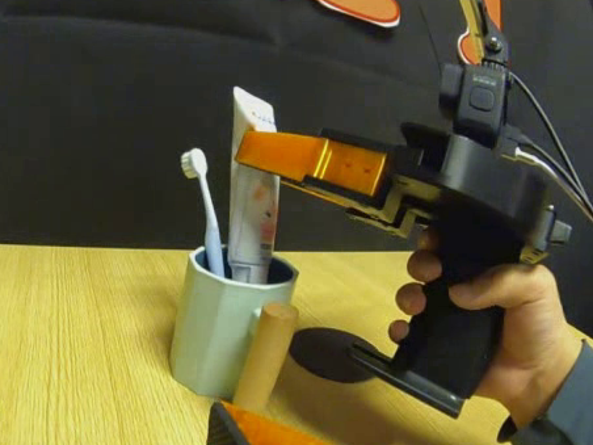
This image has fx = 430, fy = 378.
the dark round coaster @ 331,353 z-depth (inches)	15.7
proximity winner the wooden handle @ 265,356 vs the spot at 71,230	wooden handle @ 265,356
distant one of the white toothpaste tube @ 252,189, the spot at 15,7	spot at 15,7
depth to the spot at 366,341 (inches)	17.6
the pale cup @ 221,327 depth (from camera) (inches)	10.7
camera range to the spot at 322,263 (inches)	25.9
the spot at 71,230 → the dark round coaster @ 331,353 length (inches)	14.0
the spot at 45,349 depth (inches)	10.9
